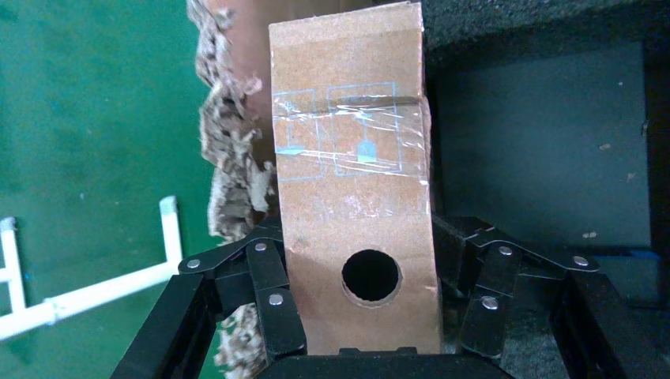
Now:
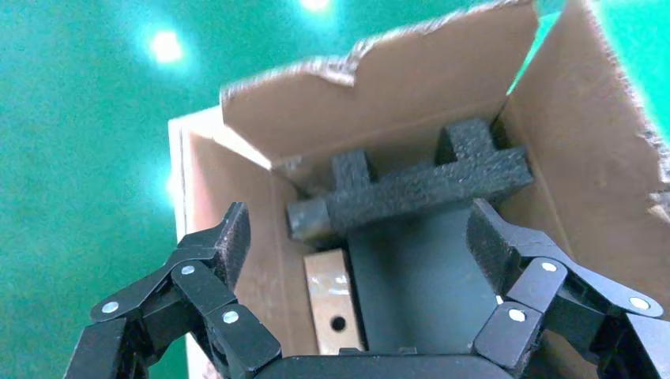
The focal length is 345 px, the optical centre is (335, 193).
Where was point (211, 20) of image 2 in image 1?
out of view
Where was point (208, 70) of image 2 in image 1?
out of view
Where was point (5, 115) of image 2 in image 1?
out of view
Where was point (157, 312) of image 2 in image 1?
on the gripper
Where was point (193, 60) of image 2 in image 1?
out of view
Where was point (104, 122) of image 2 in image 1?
out of view
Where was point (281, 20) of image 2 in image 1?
out of view
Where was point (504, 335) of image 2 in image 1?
on the gripper
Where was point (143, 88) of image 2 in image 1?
out of view
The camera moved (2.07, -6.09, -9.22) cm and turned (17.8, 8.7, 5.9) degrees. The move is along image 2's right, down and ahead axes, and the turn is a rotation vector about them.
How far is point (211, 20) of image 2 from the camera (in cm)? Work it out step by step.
In image 1: out of view, so can't triangulate
Estimated depth ≈ 48.1 cm
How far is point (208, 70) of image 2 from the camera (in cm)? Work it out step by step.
In image 1: out of view, so can't triangulate
Estimated depth ≈ 47.2 cm
